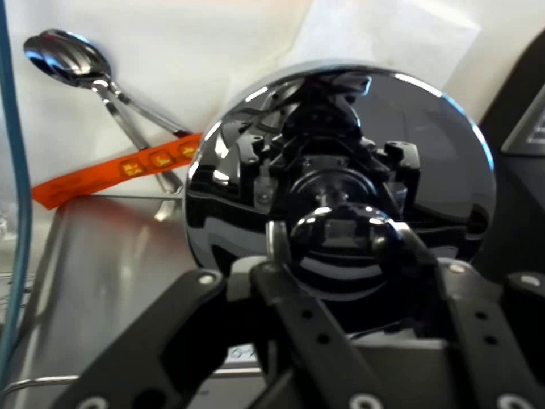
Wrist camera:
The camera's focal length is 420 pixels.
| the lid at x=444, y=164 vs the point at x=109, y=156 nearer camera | the lid at x=444, y=164 |
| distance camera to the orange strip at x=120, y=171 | 342 mm |
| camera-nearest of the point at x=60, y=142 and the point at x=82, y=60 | the point at x=82, y=60 |
